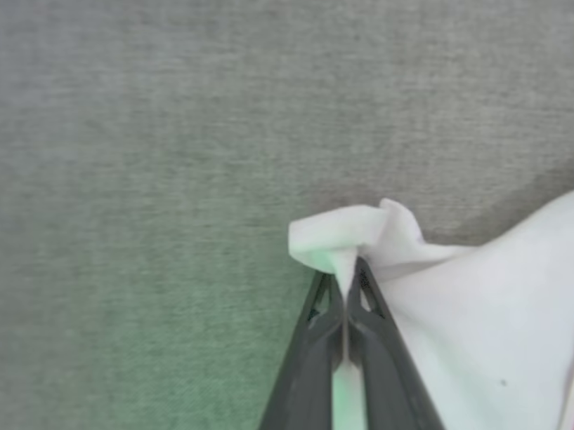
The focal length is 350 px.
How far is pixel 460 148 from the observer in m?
0.091

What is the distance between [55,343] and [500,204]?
137 mm

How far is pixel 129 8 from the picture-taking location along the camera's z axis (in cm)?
9.8

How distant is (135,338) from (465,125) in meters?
0.114

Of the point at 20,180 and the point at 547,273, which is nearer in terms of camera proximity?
the point at 547,273

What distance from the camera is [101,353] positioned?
0.361 feet

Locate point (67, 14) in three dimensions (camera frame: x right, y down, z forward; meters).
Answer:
(-0.059, -0.054, 0.100)

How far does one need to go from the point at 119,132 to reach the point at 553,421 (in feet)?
0.489

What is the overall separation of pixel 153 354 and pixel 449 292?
87 millimetres

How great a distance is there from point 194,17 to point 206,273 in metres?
0.071

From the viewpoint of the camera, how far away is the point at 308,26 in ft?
0.301

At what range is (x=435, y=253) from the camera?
0.282 ft

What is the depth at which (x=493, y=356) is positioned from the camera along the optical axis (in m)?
0.085

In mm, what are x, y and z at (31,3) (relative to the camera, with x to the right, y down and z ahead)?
(-69, -58, 101)

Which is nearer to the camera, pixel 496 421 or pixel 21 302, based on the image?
pixel 496 421

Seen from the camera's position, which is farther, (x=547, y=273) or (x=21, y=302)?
(x=21, y=302)

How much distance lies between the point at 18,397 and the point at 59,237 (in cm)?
5.2

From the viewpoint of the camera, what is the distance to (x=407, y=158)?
9.3 centimetres

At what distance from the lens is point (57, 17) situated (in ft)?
0.330

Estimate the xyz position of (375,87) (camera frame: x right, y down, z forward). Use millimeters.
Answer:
(24, -35, 91)

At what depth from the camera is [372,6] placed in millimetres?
89
